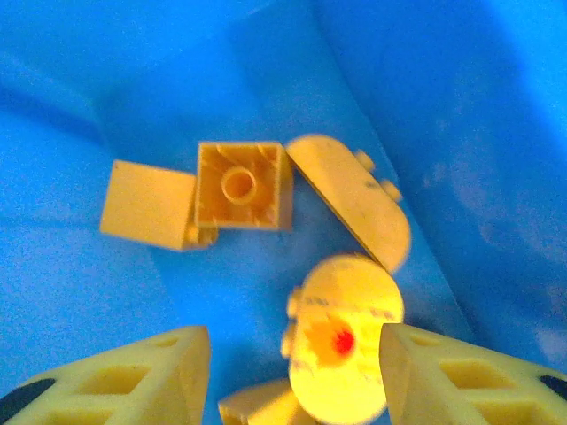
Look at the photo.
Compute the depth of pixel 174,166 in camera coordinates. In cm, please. ~17.7 cm.
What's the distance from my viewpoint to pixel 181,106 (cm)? ~17.7 cm.
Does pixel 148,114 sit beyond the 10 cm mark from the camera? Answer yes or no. Yes.
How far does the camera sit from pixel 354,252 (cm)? ~16.2 cm.
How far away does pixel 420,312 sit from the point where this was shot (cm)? ~15.6 cm.
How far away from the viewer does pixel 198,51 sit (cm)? ~17.7 cm.
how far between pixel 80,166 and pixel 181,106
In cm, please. ~5.6 cm.
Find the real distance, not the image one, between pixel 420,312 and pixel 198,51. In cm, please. ~16.7 cm.
